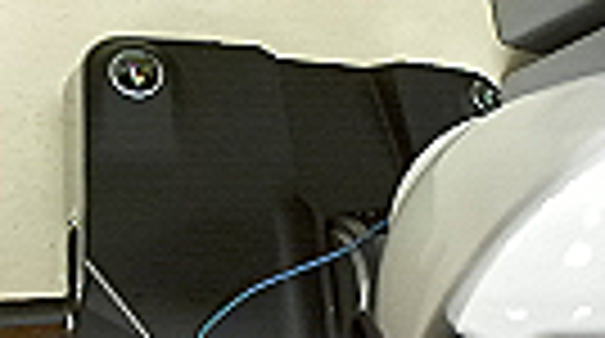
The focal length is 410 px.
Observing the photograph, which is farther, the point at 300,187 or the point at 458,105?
the point at 458,105

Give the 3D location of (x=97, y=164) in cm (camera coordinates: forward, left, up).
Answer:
(42.7, 20.9, 0.5)

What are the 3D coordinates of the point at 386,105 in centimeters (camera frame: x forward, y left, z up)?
(63.4, -13.1, 9.9)

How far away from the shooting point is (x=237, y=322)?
0.414 m

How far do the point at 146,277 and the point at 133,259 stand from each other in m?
0.022

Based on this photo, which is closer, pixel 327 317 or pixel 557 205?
pixel 557 205

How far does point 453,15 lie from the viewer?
106.7cm

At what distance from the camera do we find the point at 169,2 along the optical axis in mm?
810

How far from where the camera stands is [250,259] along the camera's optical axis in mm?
437

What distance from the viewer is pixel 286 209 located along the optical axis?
0.463m

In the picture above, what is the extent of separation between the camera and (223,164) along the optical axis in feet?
1.530

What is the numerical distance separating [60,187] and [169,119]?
32.0cm

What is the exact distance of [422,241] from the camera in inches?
7.30

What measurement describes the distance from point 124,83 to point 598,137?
1.427 ft

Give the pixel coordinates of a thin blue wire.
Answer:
(291, 272)

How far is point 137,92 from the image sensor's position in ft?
1.490

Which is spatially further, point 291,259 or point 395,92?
point 395,92

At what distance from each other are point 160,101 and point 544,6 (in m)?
0.992
